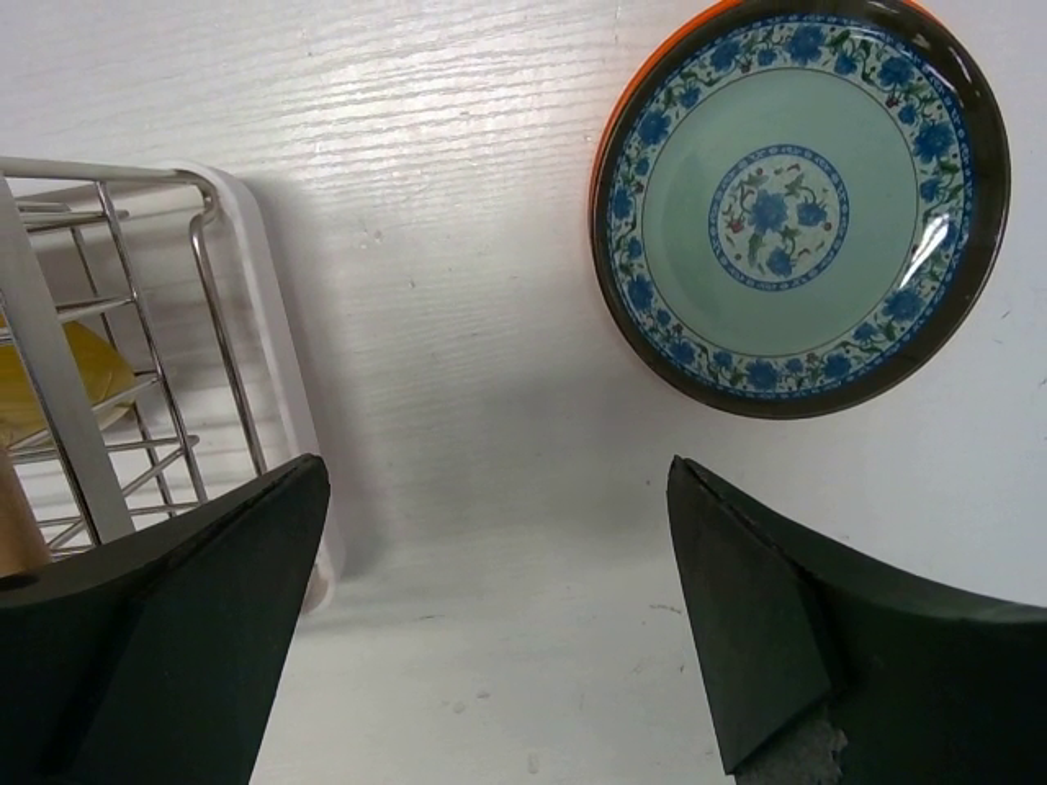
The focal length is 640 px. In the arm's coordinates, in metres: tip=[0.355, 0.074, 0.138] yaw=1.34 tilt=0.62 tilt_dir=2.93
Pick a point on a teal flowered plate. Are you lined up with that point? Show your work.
Teal flowered plate: at (802, 203)
Where the gripper would land, going straight down: (514, 361)
Error right in the image ≈ 0.109 m
Error up in the image ≈ 0.065 m
Image right, in the arm's axes = (cos(yaw), sin(yaw)) = (cos(1.34), sin(1.34)) = (0.229, 0.973)
Image up, in the arm's axes = (-sin(yaw), cos(yaw)) = (-0.973, 0.229)
Move = error right · image right + error up · image up = 0.109 · (0.229, 0.973) + 0.065 · (-0.973, 0.229) = (-0.038, 0.121) m
Goal = tip + move = (0.355, 0.074) + (-0.038, 0.121) = (0.317, 0.195) m
Distance to move = √((-0.038)² + 0.121²) = 0.127 m
Lined up (within 0.02 m)? 0.127 ≥ 0.02, so no
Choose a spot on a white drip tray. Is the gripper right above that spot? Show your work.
White drip tray: at (270, 313)
Where the gripper would land, going straight down: (514, 361)
Error right in the image ≈ -0.099 m
Error up in the image ≈ 0.021 m
Image right, in the arm's axes = (cos(yaw), sin(yaw)) = (cos(1.34), sin(1.34)) = (0.229, 0.973)
Image up, in the arm's axes = (-sin(yaw), cos(yaw)) = (-0.973, 0.229)
Move = error right · image right + error up · image up = -0.099 · (0.229, 0.973) + 0.021 · (-0.973, 0.229) = (-0.043, -0.092) m
Goal = tip + move = (0.355, 0.074) + (-0.043, -0.092) = (0.312, -0.018) m
Distance to move = √((-0.043)² + (-0.092)²) = 0.102 m
Lined up (within 0.02 m)? 0.102 ≥ 0.02, so no
